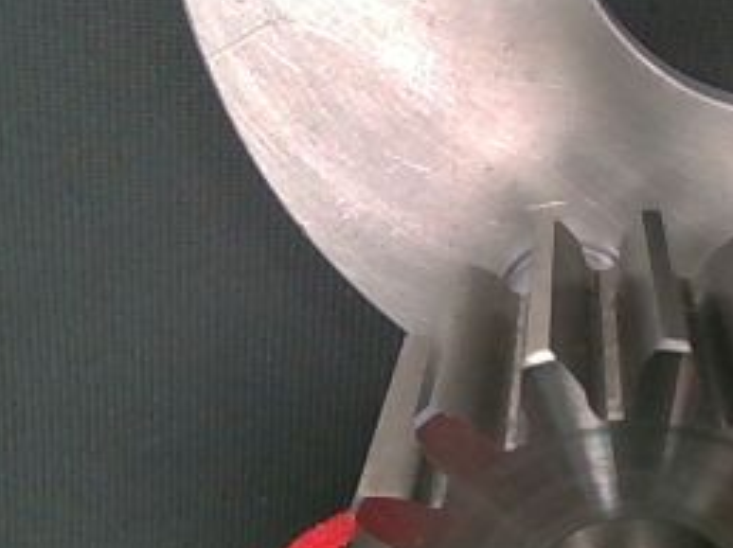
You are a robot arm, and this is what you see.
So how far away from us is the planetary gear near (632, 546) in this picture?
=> 7.9 cm
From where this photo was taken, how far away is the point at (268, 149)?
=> 13.0 cm
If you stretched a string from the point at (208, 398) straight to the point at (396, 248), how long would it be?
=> 3.6 cm
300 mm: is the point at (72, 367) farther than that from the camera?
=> no
